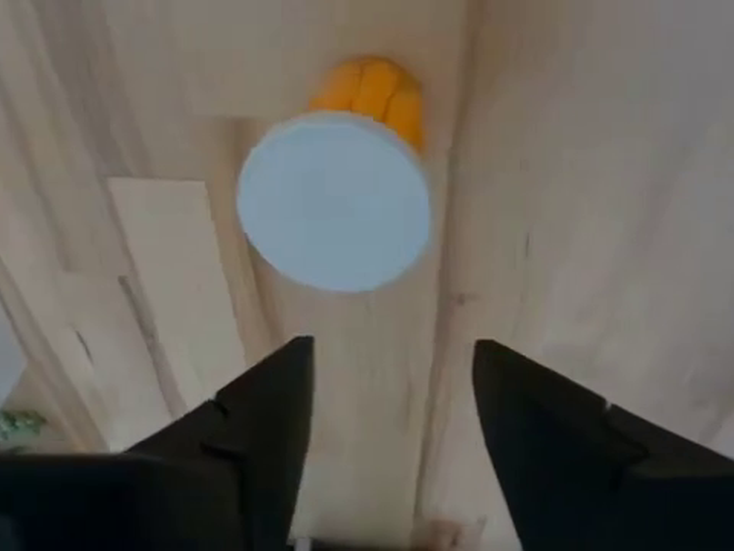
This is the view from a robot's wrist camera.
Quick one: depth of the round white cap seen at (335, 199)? Roughly 10.4 centimeters from the viewpoint.
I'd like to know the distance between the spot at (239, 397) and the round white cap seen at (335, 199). Somewhere around 4.7 centimeters.
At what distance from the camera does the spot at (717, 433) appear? 24.0 centimeters from the camera.
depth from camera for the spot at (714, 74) Roughly 14.4 centimeters from the viewpoint.
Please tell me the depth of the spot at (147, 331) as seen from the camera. It's roughly 24.0 centimeters from the lens.
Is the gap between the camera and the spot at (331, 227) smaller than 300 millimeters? yes
